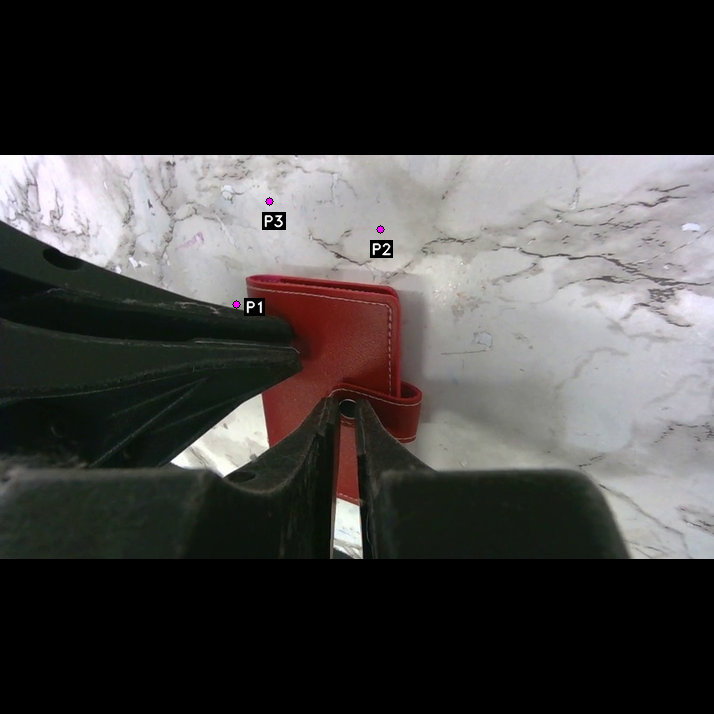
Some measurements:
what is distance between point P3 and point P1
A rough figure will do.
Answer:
About 60 millimetres.
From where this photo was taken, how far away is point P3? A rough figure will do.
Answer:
About 156 millimetres.
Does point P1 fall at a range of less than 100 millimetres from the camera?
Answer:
No.
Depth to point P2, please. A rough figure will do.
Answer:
About 136 millimetres.
